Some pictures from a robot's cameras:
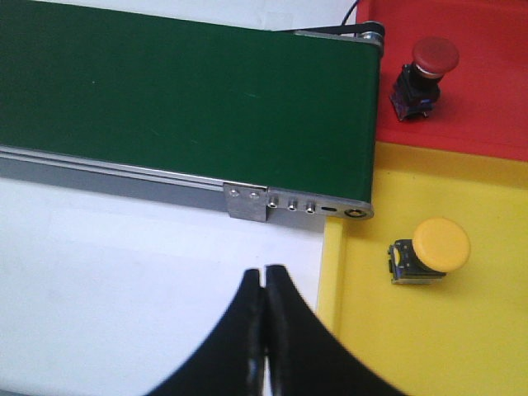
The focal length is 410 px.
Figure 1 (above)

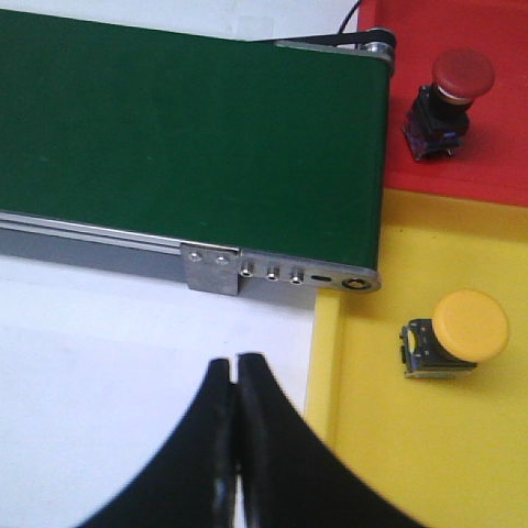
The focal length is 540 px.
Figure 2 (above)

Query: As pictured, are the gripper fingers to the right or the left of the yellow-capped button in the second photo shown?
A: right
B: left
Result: B
